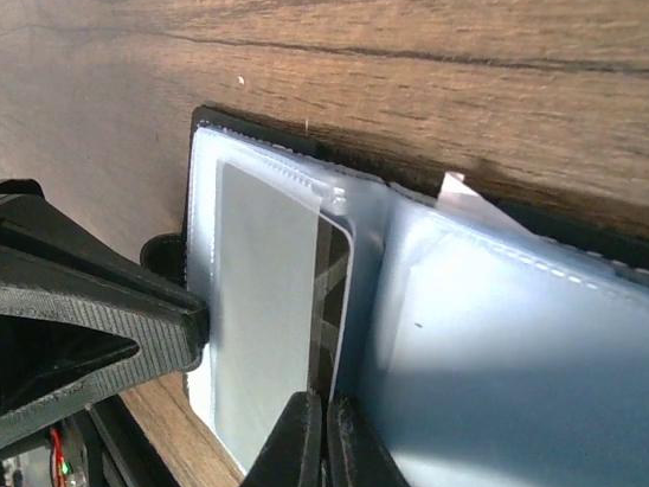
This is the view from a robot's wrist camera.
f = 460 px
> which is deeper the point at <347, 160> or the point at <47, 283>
the point at <47, 283>
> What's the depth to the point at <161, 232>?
17.5 centimeters
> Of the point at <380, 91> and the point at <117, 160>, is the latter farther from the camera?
yes
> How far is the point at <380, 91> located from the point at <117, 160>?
15.0 centimeters
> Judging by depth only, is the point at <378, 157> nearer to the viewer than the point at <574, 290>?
no
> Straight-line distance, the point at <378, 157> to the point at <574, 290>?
4.4 centimeters
